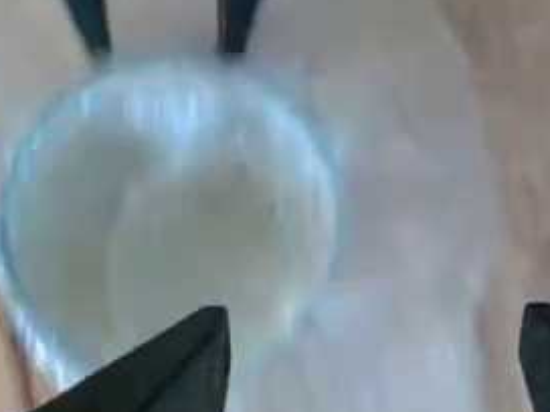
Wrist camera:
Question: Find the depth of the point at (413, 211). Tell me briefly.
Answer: From where the picture was taken, the point at (413, 211) is about 26.6 cm away.

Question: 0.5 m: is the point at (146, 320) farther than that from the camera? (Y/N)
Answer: N

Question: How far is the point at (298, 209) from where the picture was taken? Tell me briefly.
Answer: From where the picture was taken, the point at (298, 209) is about 25.9 cm away.

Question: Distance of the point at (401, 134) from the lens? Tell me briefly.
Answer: The estimated depth of the point at (401, 134) from the camera is 26.5 cm.

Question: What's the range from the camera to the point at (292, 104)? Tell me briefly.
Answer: Along the camera's viewing axis, the point at (292, 104) is 26.3 cm out.

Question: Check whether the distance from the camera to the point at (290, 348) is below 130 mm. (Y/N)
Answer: N

